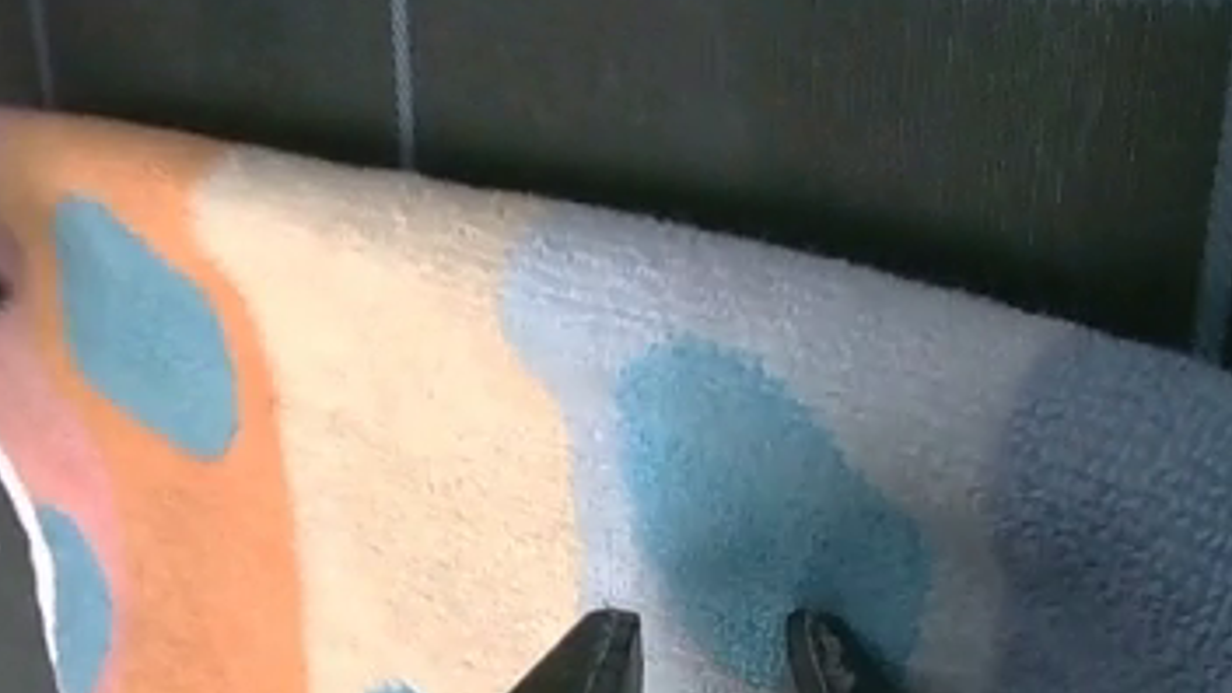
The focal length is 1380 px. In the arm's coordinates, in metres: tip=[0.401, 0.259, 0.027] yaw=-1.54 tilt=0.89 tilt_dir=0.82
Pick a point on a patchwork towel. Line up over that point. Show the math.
Patchwork towel: pixel (334, 432)
Going straight down, the gripper lands at: (714, 643)
Gap right in the image ≈ -0.069 m
Gap up in the image ≈ 0.012 m
Image right, in the arm's axes = (cos(yaw), sin(yaw)) = (cos(-1.54), sin(-1.54)) = (0.031, -1.000)
Image up, in the arm's axes = (-sin(yaw), cos(yaw)) = (1.000, 0.031)
Move = gap right · image right + gap up · image up = -0.069 · (0.031, -1.000) + 0.012 · (1.000, 0.031) = (0.010, 0.069) m
Goal = tip + move = (0.401, 0.259) + (0.010, 0.069) = (0.411, 0.328) m
Distance to move = √(0.010² + 0.069²) = 0.070 m
Lined up before the move (within 0.02 m)? 0.070 ≥ 0.02, so no
